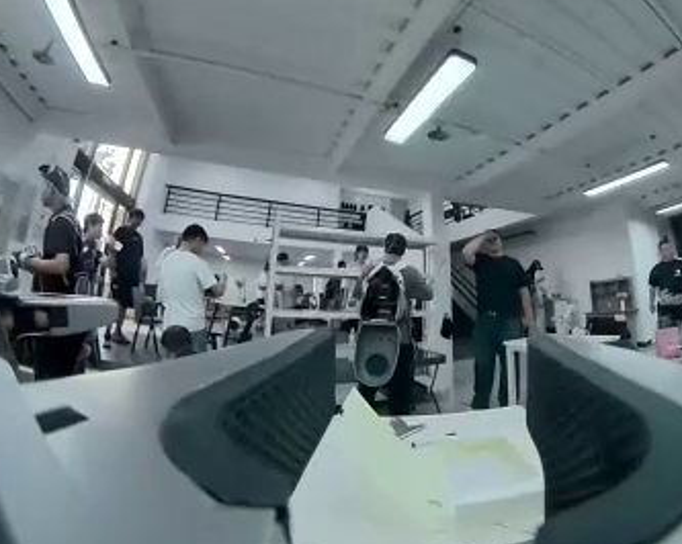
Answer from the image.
**is pixel 543,82 further away than 1 m from cam**
yep

**In this picture, how far from the camera is pixel 633,133, in meters?**
~2.27 m

**Which one is closer up, pixel 408,180 or pixel 467,43?**
pixel 467,43

